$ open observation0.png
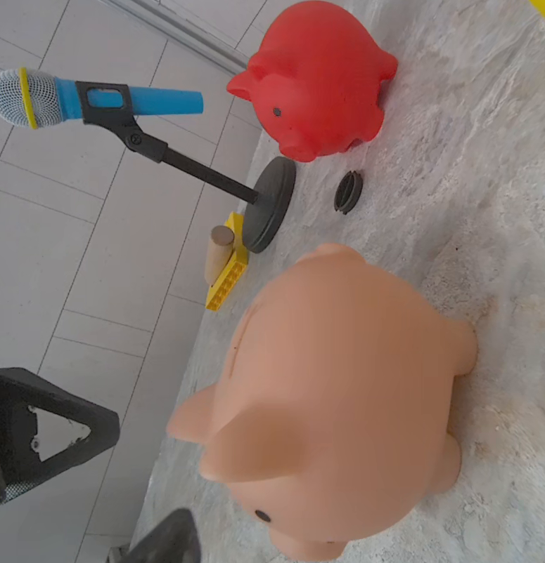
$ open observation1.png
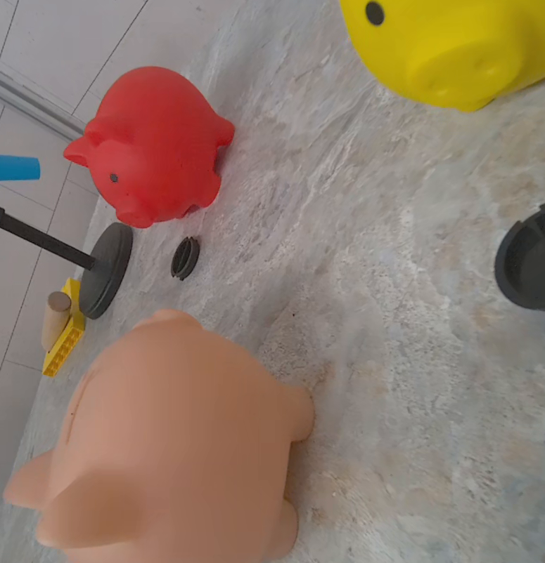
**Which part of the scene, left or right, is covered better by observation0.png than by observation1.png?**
left

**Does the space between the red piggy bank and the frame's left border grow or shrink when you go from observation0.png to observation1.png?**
shrink

